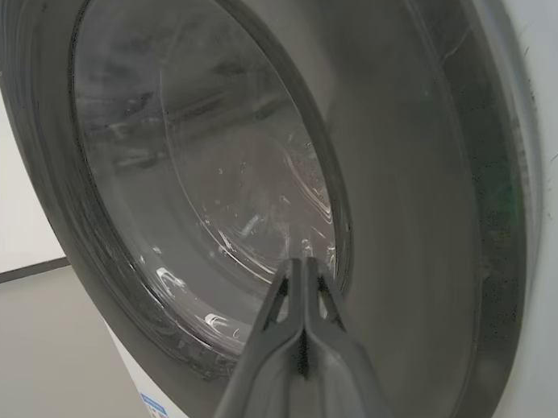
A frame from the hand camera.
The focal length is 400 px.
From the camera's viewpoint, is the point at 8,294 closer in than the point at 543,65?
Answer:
no
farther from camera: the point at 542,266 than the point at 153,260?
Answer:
no
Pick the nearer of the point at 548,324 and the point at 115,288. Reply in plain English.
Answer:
The point at 548,324 is closer.
